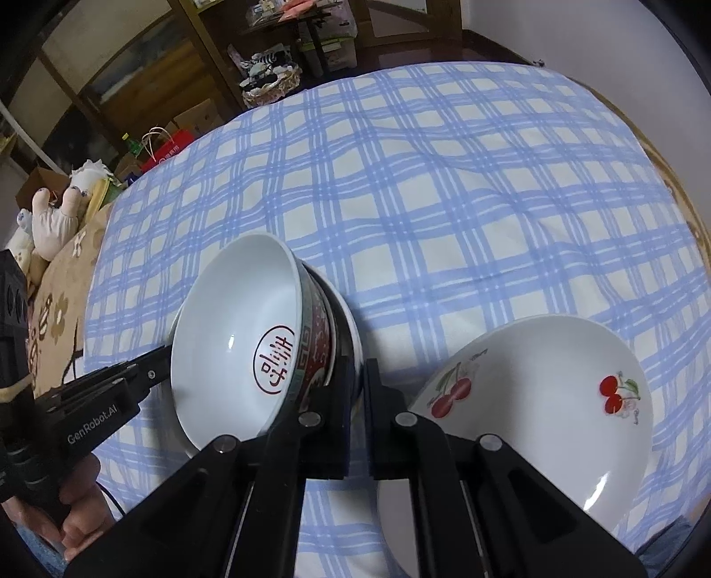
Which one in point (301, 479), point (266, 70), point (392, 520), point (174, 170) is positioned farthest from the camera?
point (266, 70)

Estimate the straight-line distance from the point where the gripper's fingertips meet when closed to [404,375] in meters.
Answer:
0.049

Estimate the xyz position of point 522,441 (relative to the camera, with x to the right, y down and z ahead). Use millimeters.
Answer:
(105, 91, 129)

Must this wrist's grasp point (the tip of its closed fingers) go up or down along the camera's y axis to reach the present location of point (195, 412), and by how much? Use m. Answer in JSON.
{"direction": "down", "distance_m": 0.035}

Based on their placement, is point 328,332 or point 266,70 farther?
point 266,70

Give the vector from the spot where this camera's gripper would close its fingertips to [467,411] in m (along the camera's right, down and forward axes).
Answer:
(0.064, 0.031, 0.010)

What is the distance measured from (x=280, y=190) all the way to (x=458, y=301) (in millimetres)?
188

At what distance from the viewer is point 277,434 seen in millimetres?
70

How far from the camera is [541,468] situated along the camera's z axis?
11.9 centimetres

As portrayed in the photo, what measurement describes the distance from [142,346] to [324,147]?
0.287 meters

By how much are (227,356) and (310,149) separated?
21.8 cm

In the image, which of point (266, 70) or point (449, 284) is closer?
point (449, 284)

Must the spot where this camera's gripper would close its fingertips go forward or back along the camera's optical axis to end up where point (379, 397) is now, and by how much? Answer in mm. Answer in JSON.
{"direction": "back", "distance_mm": 37}

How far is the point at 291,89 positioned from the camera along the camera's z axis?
0.928 metres

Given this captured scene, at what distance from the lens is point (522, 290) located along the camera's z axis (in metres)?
0.161

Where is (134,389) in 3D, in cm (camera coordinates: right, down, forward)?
(-11.1, 4.8, 9.9)

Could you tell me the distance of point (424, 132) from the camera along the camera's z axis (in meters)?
0.238

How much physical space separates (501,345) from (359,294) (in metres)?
0.099

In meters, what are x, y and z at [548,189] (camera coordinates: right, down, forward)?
(0.167, -0.091, 0.180)

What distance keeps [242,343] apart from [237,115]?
1336 mm

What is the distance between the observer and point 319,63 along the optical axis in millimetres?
1006

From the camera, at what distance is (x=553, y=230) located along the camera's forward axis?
0.542ft

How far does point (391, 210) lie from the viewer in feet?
0.678

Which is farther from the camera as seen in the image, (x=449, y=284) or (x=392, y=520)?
(x=449, y=284)

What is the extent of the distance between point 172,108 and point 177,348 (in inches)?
56.27

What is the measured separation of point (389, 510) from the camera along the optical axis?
11.3 centimetres

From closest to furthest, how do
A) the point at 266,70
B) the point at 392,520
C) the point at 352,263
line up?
the point at 392,520 < the point at 352,263 < the point at 266,70
